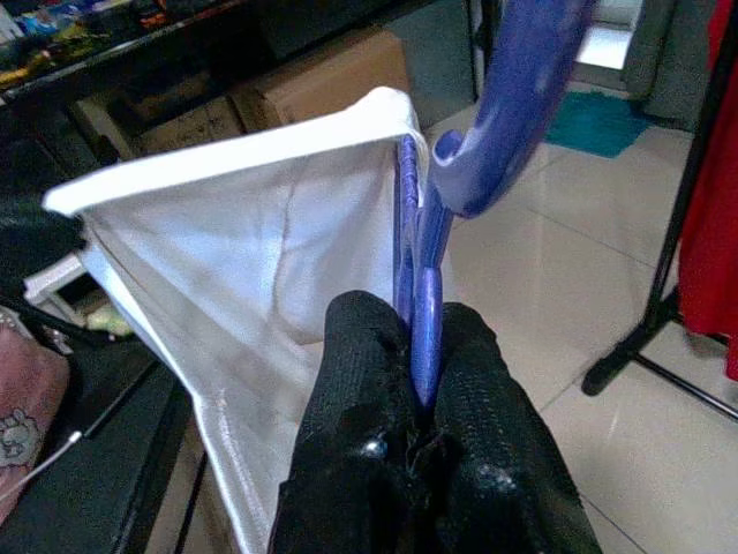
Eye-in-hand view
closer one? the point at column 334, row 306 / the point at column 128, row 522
point at column 334, row 306

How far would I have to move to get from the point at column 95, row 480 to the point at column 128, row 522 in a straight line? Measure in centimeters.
9.0

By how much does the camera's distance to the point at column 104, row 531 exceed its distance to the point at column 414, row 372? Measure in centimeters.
47.2

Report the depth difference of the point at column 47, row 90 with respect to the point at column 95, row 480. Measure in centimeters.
36.1

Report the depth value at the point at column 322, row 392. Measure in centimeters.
6.5

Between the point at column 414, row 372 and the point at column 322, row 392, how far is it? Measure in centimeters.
1.5

